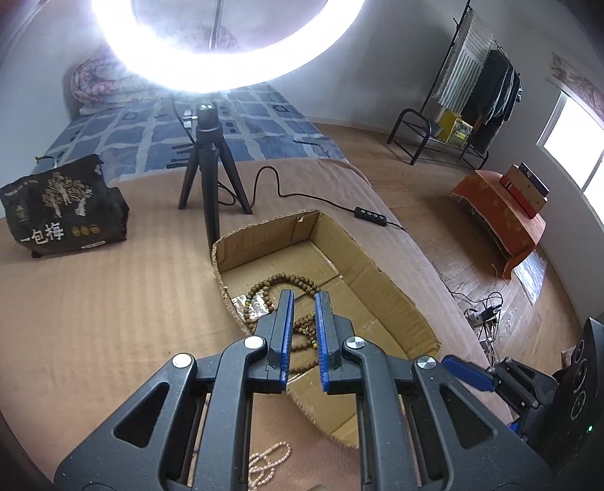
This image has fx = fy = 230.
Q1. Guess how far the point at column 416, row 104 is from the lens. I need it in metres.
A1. 1.763 m

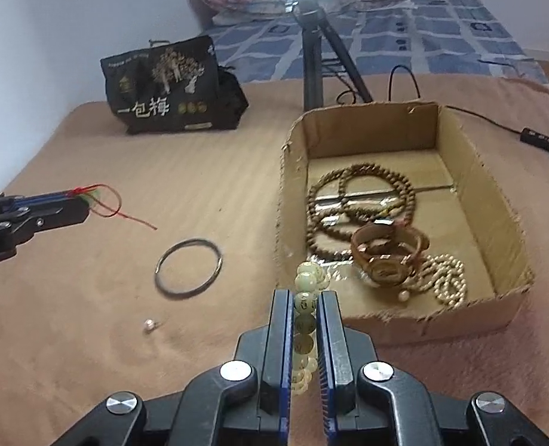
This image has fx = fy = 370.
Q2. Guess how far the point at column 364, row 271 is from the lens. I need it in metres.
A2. 0.277 m

